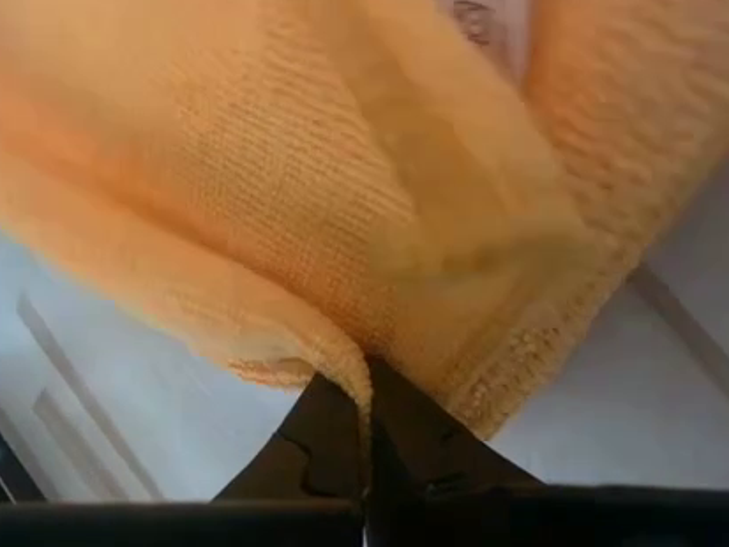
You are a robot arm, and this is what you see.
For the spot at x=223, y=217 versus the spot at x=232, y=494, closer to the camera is the spot at x=232, y=494.
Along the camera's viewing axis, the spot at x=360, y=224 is 4.1 in out.
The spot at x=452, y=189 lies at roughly 3.8 in from the camera.
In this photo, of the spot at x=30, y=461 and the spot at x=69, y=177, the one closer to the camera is the spot at x=69, y=177.
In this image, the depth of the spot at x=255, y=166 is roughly 4.3 in.
